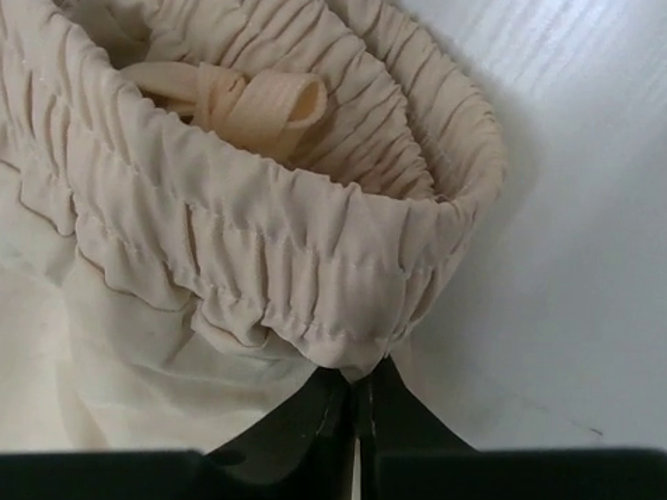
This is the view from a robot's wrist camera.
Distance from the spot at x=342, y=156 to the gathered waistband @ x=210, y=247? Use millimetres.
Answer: 36
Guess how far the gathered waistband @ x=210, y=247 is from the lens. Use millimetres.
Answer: 117
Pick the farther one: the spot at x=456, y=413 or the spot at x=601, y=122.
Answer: spot at x=456, y=413
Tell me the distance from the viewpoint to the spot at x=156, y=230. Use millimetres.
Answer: 122
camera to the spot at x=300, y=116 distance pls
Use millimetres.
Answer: 124
